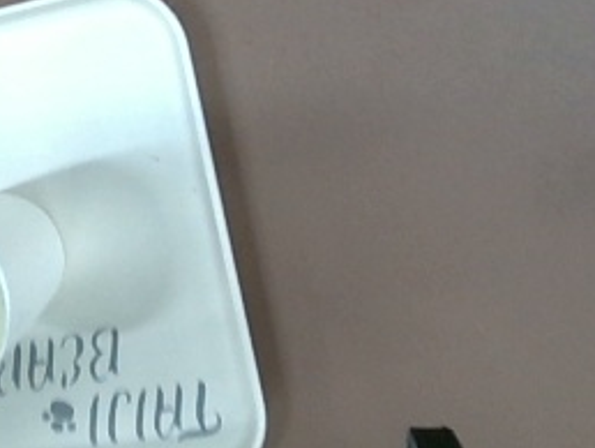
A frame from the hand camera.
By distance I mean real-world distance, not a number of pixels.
The segment joining the spot at <236, 252> and the spot at <298, 112> has a length of 2.6 in.
The spot at <330, 125> sits 14.6 in from the camera.
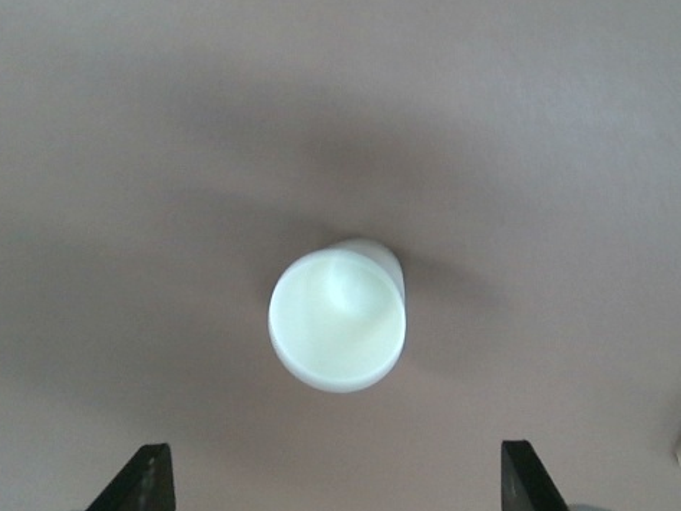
The segment joining the spot at <454, 22> and the spot at <13, 441> has a length of 18.2 in.
The spot at <454, 22> sits 12.7 in from the camera.
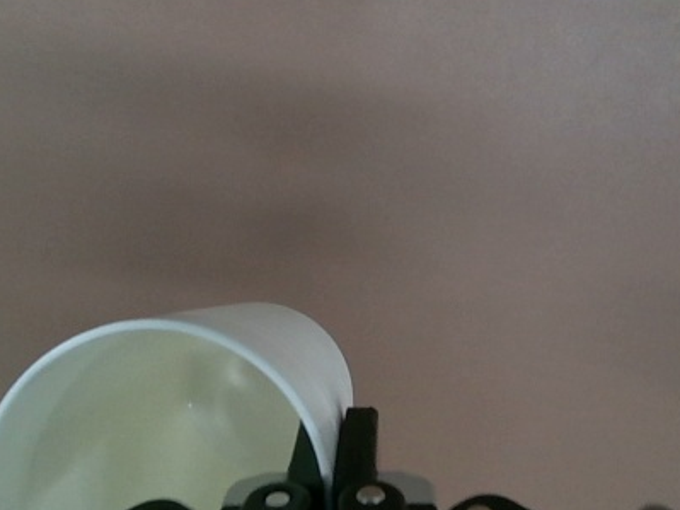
The segment joining the spot at <442, 379> and the spot at <365, 449> has a length of 12.6 in.
The spot at <430, 282> sits 17.1 in from the camera.
